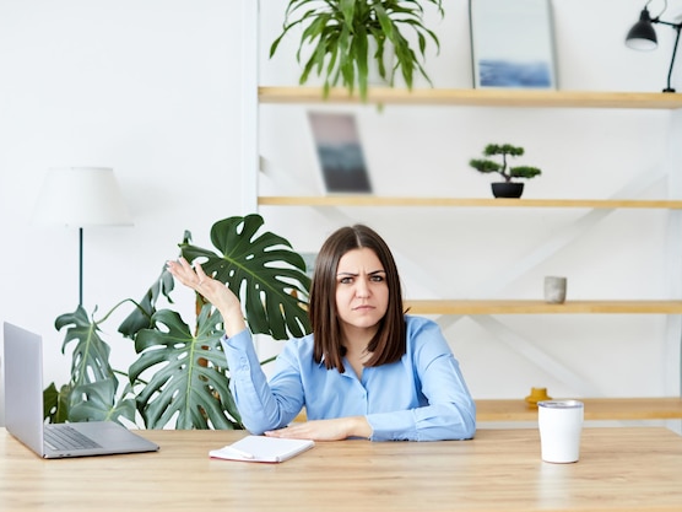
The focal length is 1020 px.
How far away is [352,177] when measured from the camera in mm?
3640

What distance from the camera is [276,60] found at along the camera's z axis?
380cm

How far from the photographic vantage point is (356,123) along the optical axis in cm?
351

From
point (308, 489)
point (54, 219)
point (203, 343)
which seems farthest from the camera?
point (54, 219)

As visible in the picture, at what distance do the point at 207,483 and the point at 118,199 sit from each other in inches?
84.3

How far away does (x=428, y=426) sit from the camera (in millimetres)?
1999

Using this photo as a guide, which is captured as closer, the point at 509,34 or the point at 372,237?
the point at 372,237

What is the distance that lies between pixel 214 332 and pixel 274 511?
127 cm

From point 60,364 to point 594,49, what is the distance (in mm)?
2373

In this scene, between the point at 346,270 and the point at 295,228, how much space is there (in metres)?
1.62

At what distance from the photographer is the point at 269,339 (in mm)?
3834

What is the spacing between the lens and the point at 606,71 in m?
3.90

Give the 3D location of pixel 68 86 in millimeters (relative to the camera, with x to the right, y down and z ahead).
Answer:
(-1030, -639, 3843)

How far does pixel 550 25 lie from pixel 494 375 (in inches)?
53.1

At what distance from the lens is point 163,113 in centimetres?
385

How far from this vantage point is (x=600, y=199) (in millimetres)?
3882

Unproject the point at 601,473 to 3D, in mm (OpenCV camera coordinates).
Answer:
(439, 365, 1705)

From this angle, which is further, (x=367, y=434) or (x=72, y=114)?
(x=72, y=114)

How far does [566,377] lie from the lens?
12.7ft

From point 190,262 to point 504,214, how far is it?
1.57m

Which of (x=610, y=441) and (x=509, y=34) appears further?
(x=509, y=34)

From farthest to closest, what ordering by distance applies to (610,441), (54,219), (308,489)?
1. (54,219)
2. (610,441)
3. (308,489)

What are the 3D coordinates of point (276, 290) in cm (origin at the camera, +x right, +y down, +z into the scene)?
(-18, 9, 279)
